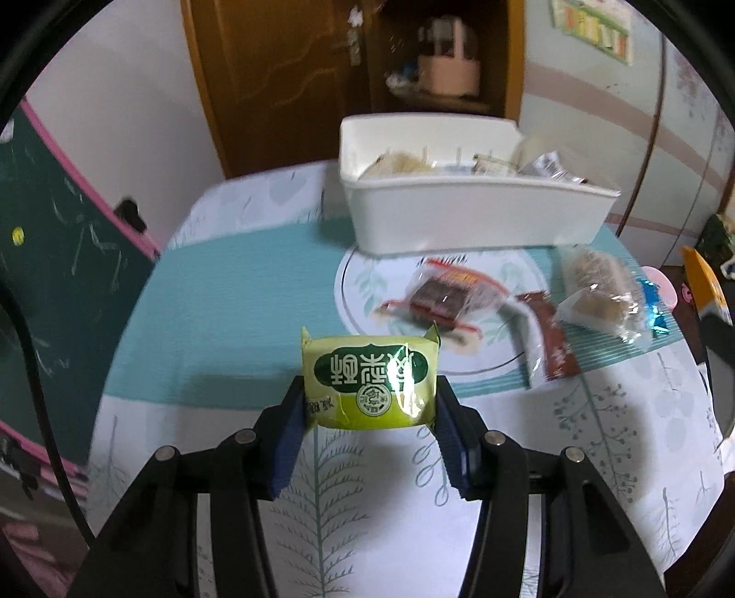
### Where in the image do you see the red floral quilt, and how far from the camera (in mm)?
not in frame

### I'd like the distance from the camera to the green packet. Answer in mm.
99

